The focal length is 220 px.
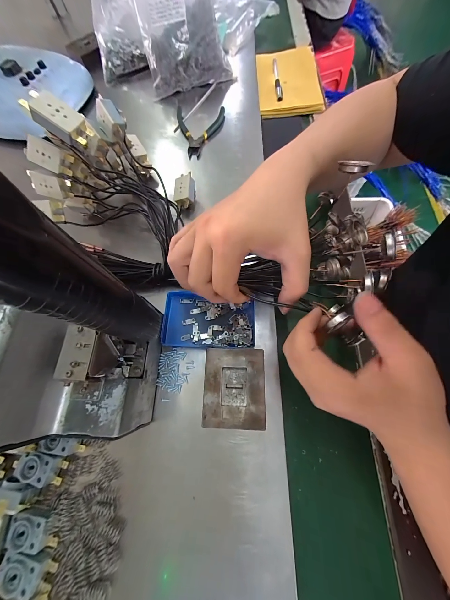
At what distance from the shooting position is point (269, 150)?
51.5 cm

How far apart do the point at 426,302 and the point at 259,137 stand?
0.553m

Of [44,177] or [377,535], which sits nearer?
[44,177]

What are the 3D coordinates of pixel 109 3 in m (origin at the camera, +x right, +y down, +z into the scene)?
(-0.238, -0.613, 0.445)

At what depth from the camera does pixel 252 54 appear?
19.91 inches

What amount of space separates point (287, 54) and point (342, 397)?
2.427 ft

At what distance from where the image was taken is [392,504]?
224 mm

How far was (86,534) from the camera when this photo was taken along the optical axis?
0.209 metres

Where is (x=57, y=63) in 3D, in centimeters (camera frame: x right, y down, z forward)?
(-33.4, -47.3, 43.1)

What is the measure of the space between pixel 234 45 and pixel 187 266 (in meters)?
0.660

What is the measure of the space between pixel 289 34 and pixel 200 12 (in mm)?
313

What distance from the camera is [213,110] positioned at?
507 millimetres

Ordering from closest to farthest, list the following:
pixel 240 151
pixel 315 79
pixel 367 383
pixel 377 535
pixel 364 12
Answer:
pixel 367 383 < pixel 377 535 < pixel 315 79 < pixel 240 151 < pixel 364 12

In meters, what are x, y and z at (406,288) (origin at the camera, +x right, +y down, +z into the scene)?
(0.231, -0.015, 0.275)

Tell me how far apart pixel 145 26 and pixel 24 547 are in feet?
2.505

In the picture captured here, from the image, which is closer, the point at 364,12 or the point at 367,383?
the point at 367,383

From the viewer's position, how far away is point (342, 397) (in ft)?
0.505

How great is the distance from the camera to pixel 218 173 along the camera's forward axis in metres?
0.634

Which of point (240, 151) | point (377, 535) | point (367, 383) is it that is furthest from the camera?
point (240, 151)

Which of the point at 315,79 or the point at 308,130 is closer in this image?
the point at 308,130

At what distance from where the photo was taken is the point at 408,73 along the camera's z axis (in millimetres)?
237

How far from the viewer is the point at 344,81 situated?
116.7cm

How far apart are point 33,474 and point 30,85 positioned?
626mm
